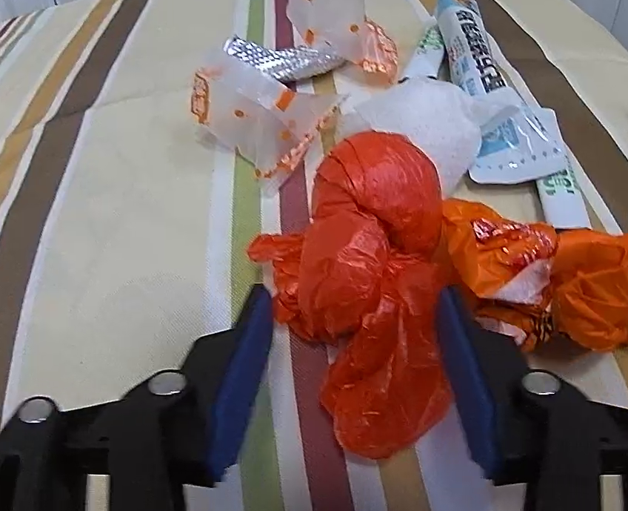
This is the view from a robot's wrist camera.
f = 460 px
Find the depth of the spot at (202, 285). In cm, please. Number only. 16.7
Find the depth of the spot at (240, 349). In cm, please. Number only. 9.7
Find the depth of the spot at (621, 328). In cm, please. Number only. 11.0
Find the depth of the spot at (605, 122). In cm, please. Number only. 19.9
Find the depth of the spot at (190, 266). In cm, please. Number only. 17.3
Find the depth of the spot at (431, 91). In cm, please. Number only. 16.4
